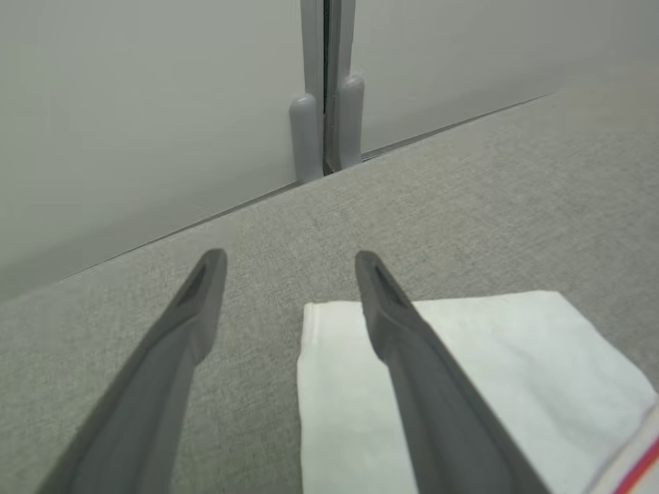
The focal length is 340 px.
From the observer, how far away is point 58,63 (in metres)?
0.277

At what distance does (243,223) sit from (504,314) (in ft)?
0.476

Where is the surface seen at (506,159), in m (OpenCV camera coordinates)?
(0.110, -0.055, 0.215)

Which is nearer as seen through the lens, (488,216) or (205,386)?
(205,386)

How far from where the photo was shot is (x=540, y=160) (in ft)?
0.695

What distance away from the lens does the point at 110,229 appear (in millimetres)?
426

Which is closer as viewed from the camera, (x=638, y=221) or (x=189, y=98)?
(x=638, y=221)

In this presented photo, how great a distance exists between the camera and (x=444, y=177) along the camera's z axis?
0.692 feet

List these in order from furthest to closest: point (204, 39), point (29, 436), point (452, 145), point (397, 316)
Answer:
point (204, 39) → point (452, 145) → point (29, 436) → point (397, 316)

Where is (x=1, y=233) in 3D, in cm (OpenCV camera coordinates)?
(-39.0, -1.5, 35.7)

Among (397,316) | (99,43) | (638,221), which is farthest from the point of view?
(99,43)

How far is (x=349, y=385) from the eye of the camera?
0.142m

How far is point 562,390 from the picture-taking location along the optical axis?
137 mm

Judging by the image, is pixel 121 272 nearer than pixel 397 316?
No

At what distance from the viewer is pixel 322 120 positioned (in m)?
0.463

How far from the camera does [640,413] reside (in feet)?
0.430

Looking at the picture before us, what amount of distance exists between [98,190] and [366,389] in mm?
409

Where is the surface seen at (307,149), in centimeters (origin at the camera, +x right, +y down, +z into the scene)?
(-3.2, -14.4, 48.9)

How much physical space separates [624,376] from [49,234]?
0.533 m

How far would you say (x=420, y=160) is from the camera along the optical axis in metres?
0.224

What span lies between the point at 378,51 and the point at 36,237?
493 mm

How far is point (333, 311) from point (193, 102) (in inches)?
12.88

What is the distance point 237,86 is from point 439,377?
0.397 m
